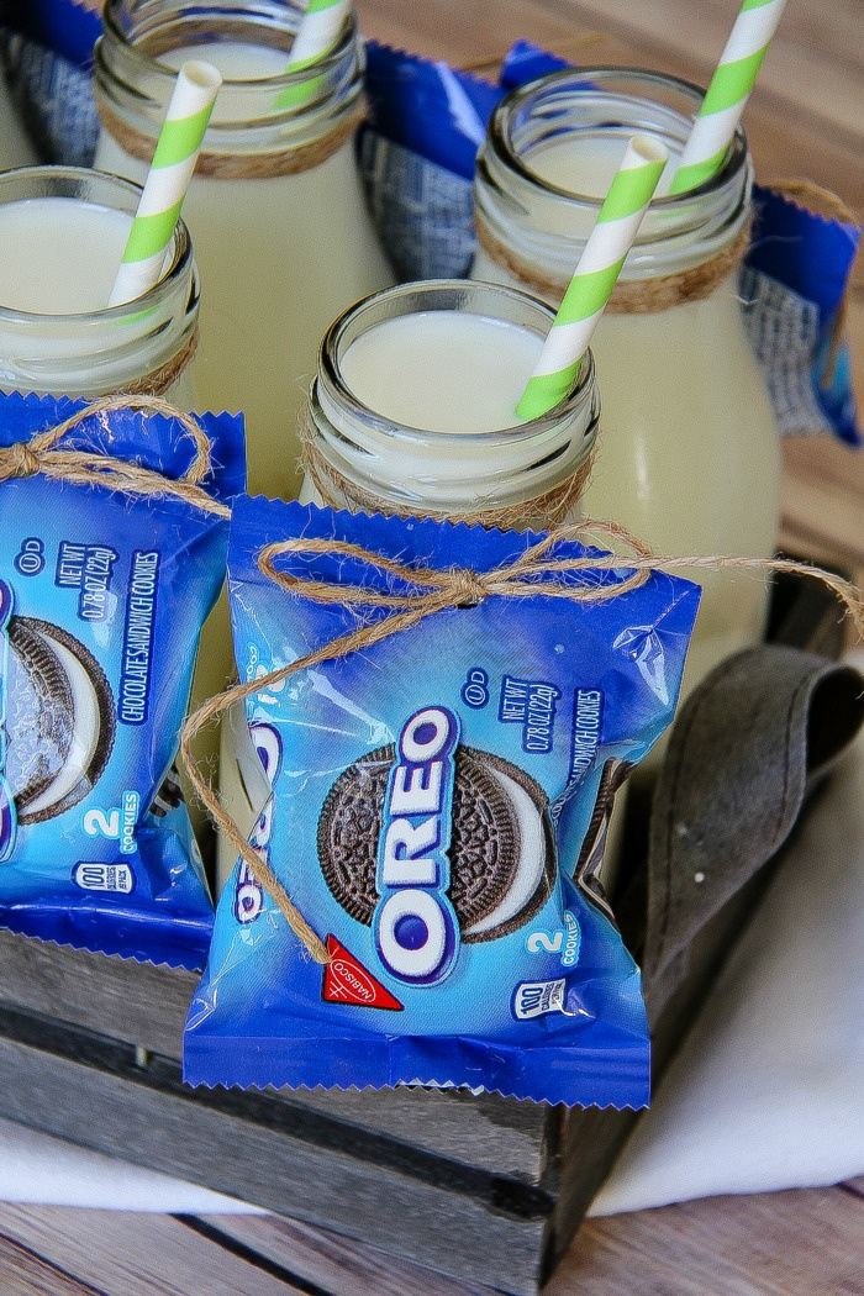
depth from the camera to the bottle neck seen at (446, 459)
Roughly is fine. 39 centimeters
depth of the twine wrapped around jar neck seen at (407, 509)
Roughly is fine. 40 centimeters
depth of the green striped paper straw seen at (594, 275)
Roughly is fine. 39 centimeters
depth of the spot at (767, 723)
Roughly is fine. 48 centimeters
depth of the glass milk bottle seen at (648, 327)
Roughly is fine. 46 centimeters
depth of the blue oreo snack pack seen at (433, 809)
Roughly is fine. 40 centimeters
